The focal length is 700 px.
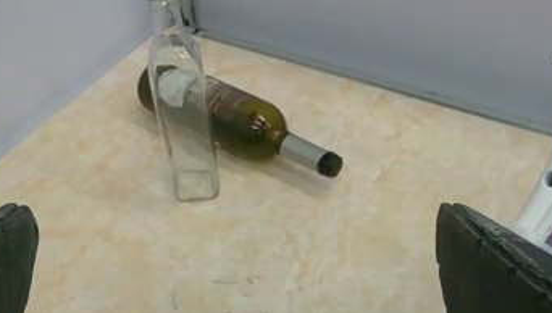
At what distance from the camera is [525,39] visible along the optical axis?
2.896 feet

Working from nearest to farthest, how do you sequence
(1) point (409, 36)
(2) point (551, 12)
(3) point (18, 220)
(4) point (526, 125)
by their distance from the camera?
(3) point (18, 220) < (2) point (551, 12) < (4) point (526, 125) < (1) point (409, 36)

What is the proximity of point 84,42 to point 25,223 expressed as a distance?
894mm

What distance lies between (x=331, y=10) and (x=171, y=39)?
1.235ft

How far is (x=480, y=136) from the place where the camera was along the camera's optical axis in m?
0.873

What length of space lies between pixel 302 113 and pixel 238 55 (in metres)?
0.171

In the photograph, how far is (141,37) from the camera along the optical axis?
108.8 cm

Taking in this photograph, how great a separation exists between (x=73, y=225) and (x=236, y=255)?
0.198m

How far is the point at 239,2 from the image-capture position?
1.093 metres

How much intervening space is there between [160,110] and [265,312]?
0.236m

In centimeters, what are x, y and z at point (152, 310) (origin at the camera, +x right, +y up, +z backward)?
(-12.6, -15.5, -70.3)

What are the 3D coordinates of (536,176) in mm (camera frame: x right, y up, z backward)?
(296, -22, -817)

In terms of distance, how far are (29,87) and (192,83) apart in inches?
12.42

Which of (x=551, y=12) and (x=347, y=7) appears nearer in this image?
(x=551, y=12)

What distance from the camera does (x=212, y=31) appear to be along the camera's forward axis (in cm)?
116.2

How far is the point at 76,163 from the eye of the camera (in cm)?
87.5

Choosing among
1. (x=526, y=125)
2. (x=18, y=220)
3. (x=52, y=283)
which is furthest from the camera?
(x=526, y=125)

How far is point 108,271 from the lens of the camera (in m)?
0.744

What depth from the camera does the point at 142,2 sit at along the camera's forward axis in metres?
1.071

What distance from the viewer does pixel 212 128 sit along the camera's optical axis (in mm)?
835

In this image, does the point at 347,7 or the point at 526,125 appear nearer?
the point at 526,125

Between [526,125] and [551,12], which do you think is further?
[526,125]

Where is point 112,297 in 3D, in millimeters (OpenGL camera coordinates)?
(-170, -145, -716)
